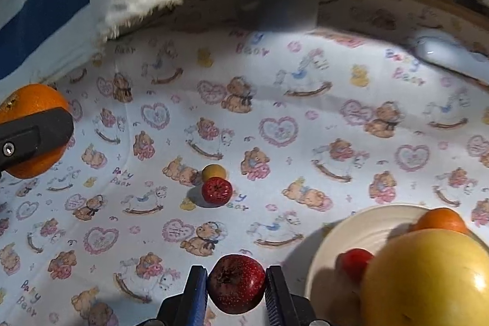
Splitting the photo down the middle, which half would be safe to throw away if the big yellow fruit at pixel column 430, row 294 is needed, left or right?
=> left
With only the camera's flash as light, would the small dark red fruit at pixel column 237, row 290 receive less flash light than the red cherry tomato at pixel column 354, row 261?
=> no
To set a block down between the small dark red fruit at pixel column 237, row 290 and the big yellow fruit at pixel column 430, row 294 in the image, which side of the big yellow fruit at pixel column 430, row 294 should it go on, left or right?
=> left
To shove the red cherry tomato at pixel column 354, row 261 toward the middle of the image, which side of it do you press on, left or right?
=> right
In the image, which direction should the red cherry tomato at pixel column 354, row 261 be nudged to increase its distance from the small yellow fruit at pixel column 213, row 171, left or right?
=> right
